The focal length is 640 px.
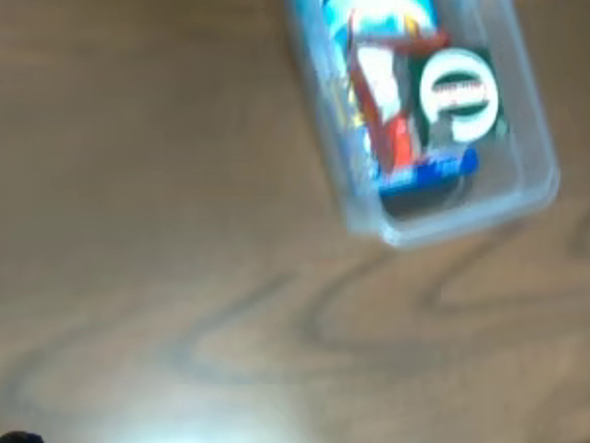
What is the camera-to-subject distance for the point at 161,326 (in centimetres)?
44.7

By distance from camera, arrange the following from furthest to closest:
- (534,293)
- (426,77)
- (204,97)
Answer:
(534,293), (204,97), (426,77)

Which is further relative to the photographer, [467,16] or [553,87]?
[553,87]

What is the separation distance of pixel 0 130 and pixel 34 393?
178mm

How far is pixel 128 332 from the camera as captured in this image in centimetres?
44.2

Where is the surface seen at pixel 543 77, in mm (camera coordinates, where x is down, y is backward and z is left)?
(-120, -526, -208)

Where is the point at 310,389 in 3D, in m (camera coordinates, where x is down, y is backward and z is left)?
(0.122, -0.462, -0.012)

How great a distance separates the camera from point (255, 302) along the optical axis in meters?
0.461

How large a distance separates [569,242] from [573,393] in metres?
0.123

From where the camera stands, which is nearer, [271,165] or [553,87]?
[271,165]

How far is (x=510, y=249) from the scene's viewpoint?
50.4 centimetres

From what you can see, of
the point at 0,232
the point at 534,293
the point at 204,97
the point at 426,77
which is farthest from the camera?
the point at 534,293

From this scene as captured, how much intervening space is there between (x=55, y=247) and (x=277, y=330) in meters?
0.163

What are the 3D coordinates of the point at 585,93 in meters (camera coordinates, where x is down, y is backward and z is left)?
(-0.109, -0.532, -0.246)

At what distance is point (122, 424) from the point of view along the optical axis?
17.13 inches

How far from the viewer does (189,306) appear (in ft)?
1.481

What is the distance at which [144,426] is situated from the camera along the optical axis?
0.437m

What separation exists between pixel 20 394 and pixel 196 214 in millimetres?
167

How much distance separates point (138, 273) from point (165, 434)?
113mm

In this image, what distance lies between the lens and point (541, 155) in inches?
16.08

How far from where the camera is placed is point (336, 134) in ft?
1.521

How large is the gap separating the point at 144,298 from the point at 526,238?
0.301 m

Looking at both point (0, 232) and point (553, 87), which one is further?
point (553, 87)
